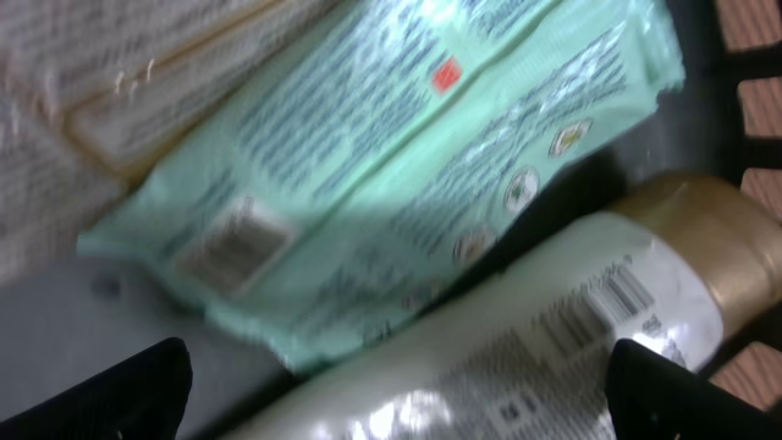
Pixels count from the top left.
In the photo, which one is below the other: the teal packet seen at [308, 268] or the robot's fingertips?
In the photo, the robot's fingertips are below the teal packet seen at [308, 268].
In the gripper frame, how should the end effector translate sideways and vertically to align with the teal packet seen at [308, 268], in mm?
To line the gripper up with the teal packet seen at [308, 268] in its own frame, it should move 19 mm left and 21 mm up.
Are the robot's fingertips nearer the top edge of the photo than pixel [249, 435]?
Yes.
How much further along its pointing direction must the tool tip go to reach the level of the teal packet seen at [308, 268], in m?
The teal packet seen at [308, 268] is 0.009 m ahead.
